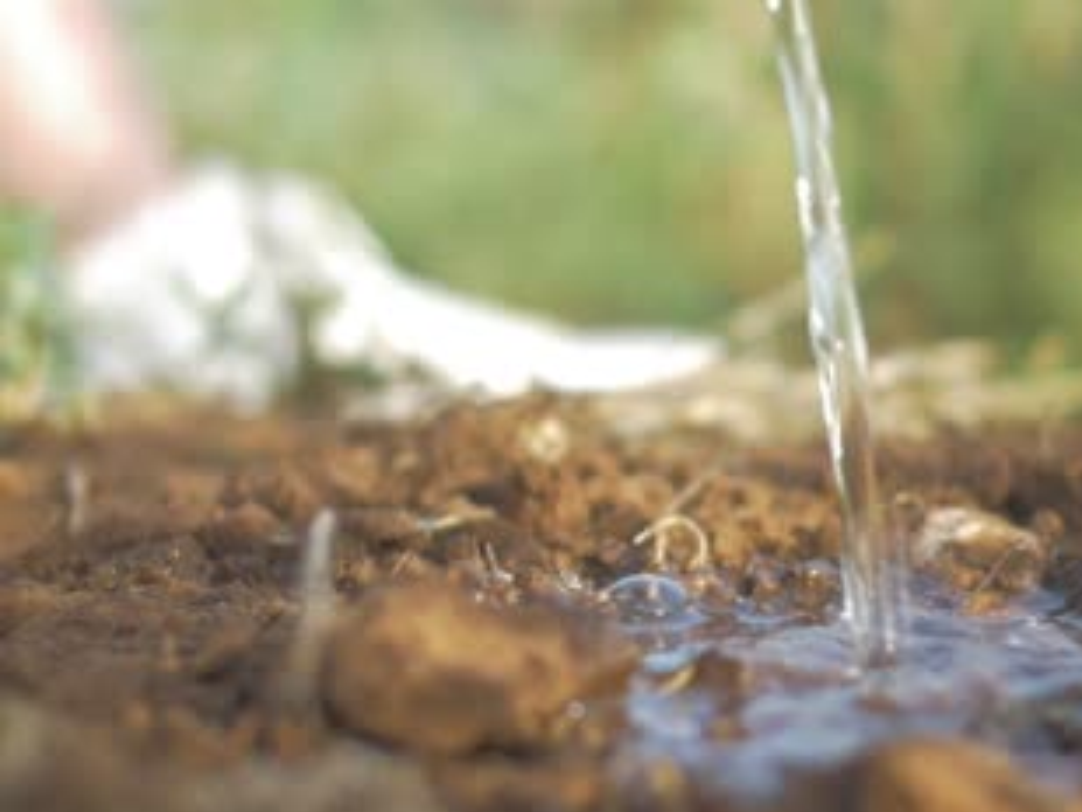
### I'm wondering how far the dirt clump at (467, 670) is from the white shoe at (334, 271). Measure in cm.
60.8 centimetres

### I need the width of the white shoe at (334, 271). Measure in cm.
8.1 centimetres

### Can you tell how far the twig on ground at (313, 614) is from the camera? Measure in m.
0.498 metres

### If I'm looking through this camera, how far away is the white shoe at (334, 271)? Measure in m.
1.080 metres

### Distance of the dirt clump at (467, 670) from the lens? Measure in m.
0.496 metres

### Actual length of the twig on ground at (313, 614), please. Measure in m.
0.037 metres

